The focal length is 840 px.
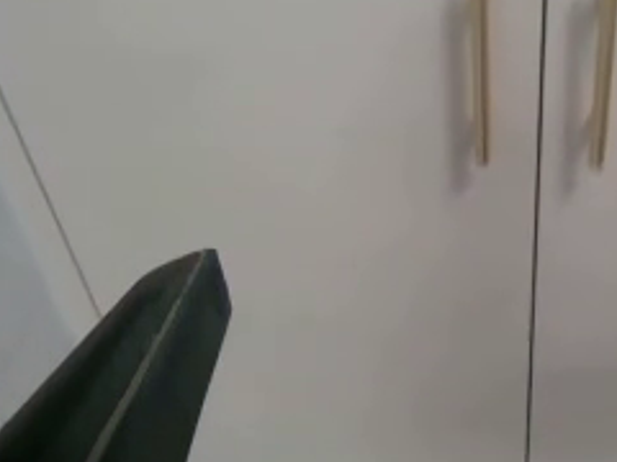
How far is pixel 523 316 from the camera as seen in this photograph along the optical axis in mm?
696

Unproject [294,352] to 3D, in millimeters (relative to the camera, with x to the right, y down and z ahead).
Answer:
(-10, 113, 783)

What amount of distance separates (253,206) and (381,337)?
6.61 inches

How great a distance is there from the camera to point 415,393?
0.788 metres

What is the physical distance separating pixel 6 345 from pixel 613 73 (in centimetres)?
52.1

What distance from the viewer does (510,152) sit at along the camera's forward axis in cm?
59.8

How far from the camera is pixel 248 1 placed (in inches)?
22.62

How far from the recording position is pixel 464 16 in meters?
0.543

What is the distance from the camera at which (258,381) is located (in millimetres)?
819

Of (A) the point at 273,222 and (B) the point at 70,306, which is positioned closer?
(A) the point at 273,222

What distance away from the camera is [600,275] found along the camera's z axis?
64.9 centimetres

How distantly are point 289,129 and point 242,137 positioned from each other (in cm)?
3.6

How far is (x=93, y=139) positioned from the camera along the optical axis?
2.221ft

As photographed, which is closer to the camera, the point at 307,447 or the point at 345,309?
the point at 345,309

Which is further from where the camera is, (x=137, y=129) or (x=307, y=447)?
(x=307, y=447)

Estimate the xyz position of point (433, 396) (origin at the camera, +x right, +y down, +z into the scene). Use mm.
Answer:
(119, 159, 786)

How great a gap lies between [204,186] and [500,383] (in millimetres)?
317

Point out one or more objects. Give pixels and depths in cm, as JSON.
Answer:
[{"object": "cabinet doors", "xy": [520, 173], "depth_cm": 60.7}]
